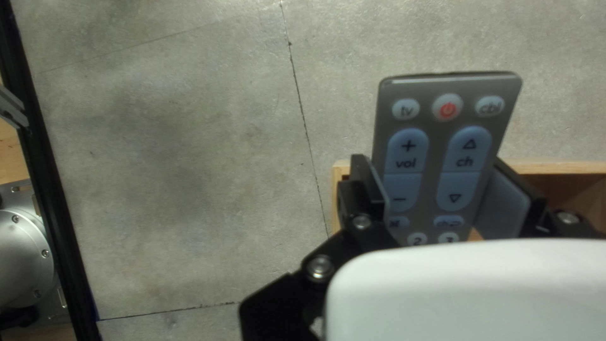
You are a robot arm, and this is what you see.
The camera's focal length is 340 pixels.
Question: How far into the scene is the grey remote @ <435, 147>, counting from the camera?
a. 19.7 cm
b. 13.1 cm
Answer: b

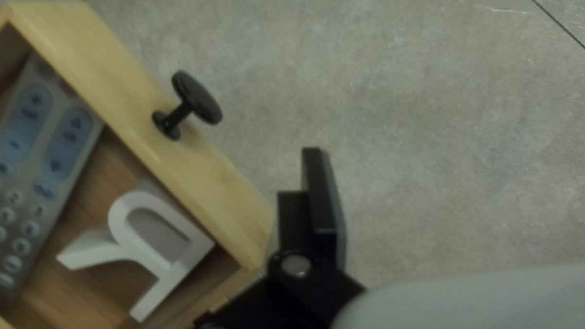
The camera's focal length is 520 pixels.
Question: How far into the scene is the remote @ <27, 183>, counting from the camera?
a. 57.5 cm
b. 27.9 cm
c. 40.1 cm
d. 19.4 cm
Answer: b

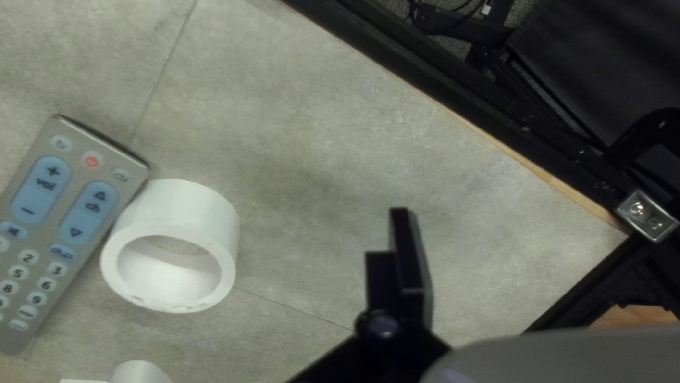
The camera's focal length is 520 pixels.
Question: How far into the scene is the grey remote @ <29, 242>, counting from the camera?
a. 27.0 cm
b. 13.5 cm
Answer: a

